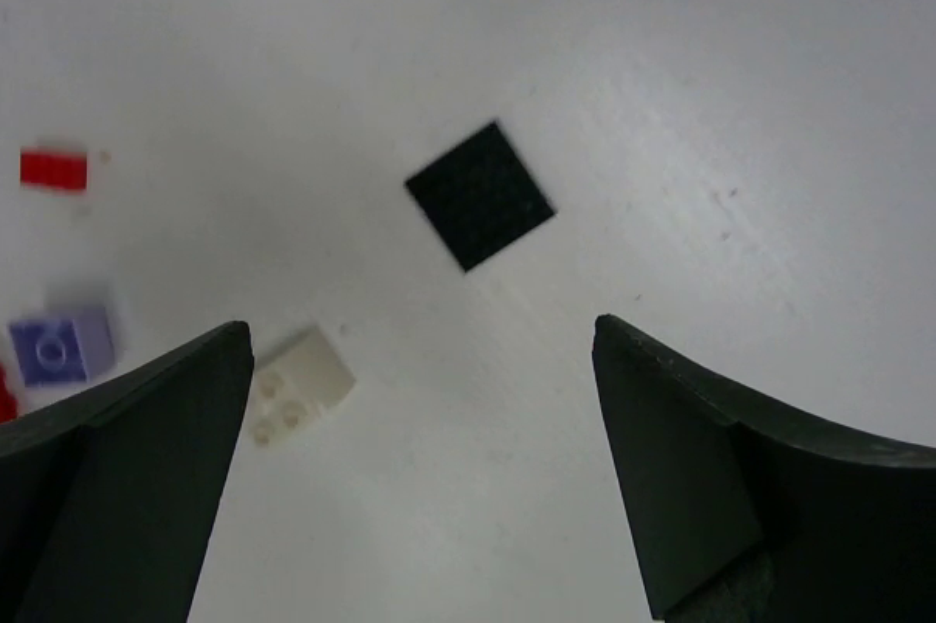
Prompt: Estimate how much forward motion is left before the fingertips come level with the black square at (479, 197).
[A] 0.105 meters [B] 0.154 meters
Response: A

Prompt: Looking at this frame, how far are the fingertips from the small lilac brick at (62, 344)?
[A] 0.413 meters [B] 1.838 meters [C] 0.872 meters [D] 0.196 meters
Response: D

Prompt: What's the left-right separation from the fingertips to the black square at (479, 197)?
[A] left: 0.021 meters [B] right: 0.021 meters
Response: B

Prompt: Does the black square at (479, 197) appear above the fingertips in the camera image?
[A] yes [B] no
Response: A

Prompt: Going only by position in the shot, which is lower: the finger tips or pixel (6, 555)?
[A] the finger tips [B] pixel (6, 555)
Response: B

